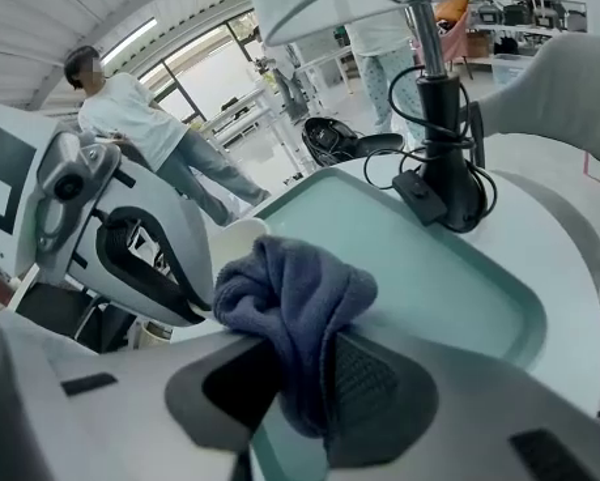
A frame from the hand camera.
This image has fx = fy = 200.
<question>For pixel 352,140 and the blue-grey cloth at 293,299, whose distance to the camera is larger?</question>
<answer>Pixel 352,140</answer>
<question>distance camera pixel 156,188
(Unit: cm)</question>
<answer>10.4 cm</answer>
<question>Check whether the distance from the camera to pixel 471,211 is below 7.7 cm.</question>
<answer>No</answer>
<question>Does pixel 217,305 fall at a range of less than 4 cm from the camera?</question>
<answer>No</answer>
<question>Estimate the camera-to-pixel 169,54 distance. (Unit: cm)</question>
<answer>255.8 cm</answer>
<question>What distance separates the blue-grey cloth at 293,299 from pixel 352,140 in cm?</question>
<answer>154.0 cm</answer>
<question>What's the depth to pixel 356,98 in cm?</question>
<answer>241.3 cm</answer>
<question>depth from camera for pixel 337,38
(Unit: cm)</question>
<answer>227.4 cm</answer>
